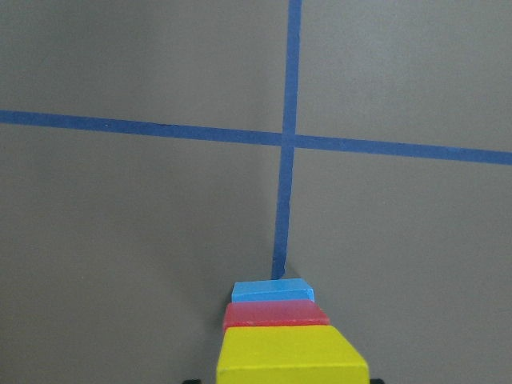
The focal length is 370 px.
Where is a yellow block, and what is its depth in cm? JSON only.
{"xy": [308, 354], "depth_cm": 14.7}
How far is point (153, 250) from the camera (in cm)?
26.9
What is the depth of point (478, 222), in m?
0.276
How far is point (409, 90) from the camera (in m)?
0.284
